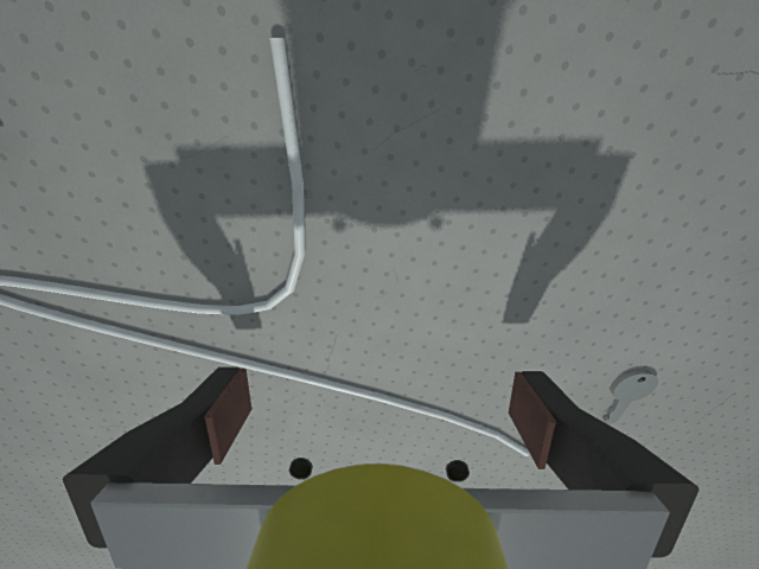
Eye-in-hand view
The gap from the gripper tips to the key is around 14 centimetres.
Measured sideways from the fingers, the position of the spot at pixel <461, 366> is 4 centimetres to the right.
Laterally, the spot at pixel <655, 195> lies away from the gripper tips by 10 centimetres to the right.
Lining up the fingers on the spot at pixel <608, 391> means moving them 12 centimetres to the right and 3 centimetres down.
Along the tool axis, the spot at pixel <655, 195> sits beyond the tool tip by 1 centimetre.
